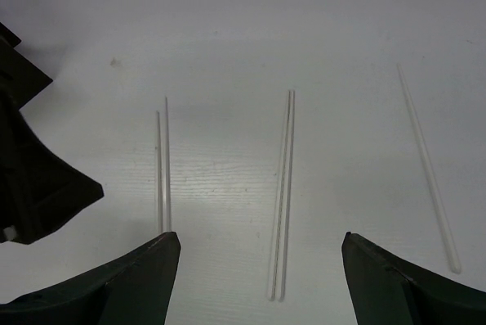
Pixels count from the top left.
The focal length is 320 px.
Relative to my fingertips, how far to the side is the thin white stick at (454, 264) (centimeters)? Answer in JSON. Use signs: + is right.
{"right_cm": 18.1}
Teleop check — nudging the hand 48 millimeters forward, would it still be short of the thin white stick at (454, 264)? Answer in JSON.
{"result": true}
